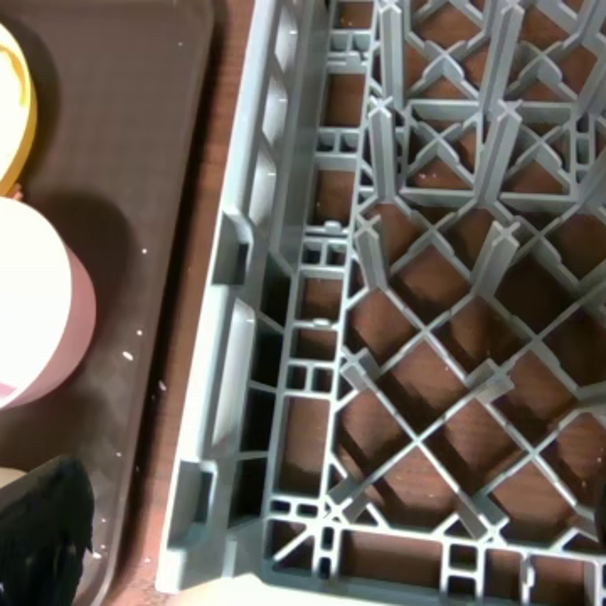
Prompt: please estimate depth for the dark brown tray at [115, 51]
Round it. Answer in a sentence.
Response: It's roughly 0.37 m from the lens.

Prompt: what sideways move puts the gripper in line with the dark brown tray at [115, 51]? Round it. Tell me briefly.
Response: Best guess: 0.15 m left.

Prompt: how far up or down should you move the gripper, in its own frame, to line up on the dark brown tray at [115, 51]? Round it. Tell me briefly.
Response: 0.07 m up in the tool frame.

